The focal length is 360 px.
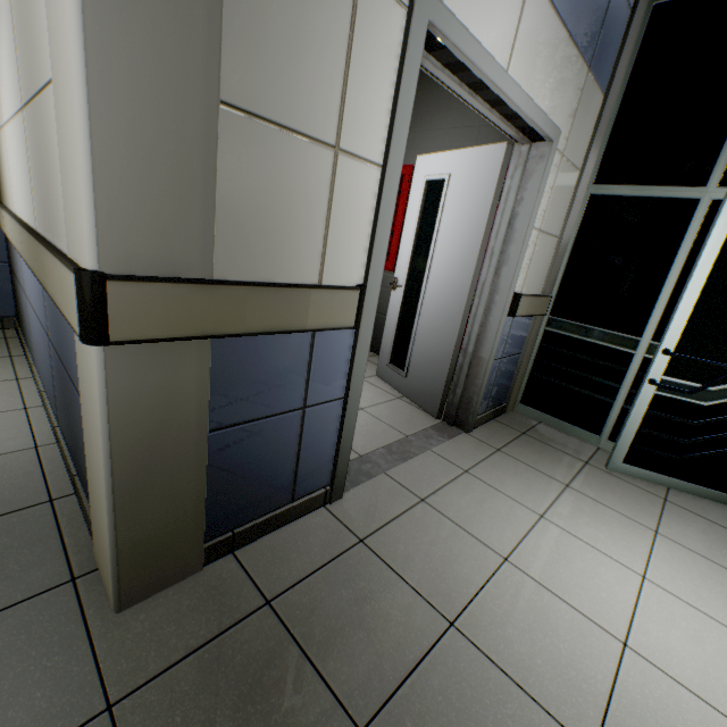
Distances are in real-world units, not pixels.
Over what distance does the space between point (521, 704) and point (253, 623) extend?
930 millimetres

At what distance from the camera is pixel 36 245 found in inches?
51.9

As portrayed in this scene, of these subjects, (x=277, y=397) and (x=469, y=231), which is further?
(x=469, y=231)

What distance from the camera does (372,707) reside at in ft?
3.65

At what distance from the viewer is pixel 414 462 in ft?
7.94

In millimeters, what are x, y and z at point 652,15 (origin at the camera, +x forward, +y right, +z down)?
(2604, 2071, -2494)

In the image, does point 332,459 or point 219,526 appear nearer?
point 219,526

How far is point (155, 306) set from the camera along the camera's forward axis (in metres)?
0.97

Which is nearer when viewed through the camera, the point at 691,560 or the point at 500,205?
the point at 691,560

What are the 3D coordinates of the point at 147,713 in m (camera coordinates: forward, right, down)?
(1.01, -0.60, 0.97)

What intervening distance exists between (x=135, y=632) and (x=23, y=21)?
83.6 inches

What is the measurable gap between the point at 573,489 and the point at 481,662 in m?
1.54

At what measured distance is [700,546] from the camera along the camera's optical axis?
2092 millimetres

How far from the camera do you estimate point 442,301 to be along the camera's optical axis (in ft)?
9.72

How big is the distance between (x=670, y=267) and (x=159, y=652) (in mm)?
3686

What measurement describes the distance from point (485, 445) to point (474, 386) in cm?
46

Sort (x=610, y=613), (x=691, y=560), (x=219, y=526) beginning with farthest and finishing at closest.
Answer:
(x=691, y=560)
(x=610, y=613)
(x=219, y=526)

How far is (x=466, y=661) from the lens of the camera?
50.5 inches

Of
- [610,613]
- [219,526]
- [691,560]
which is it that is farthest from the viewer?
[691,560]

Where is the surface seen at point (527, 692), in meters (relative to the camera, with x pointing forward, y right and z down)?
(1.22, 0.55, 1.11)

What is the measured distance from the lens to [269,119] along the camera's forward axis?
1.07 m

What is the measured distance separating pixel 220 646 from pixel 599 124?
3.83m

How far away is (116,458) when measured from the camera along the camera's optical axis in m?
1.06
